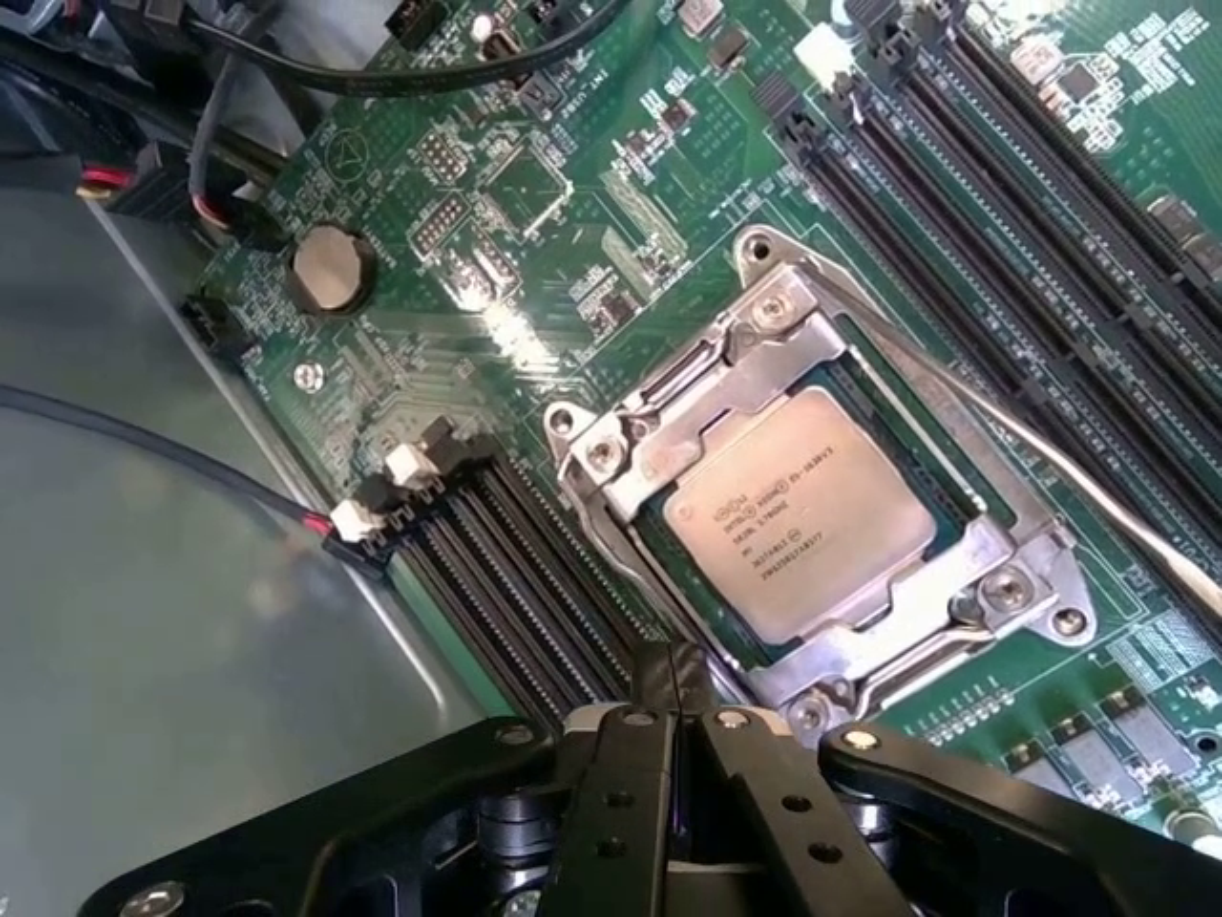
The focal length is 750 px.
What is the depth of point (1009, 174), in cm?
13.5
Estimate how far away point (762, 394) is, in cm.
14.9
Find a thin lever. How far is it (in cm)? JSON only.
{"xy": [1068, 469], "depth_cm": 12.9}
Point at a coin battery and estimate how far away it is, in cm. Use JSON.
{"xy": [329, 268], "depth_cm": 18.1}
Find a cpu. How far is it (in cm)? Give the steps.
Position in the image: (820, 512)
Edges: (707, 578), (881, 451)
Apparent span = √((881 − 707)² + (578 − 451)²) = 215 px
Real span ≈ 4.3 cm
Distance = focal length × real span ÷ apparent span = 750 × 4.3 ÷ 215 = 15.0 cm
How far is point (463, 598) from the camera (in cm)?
18.2
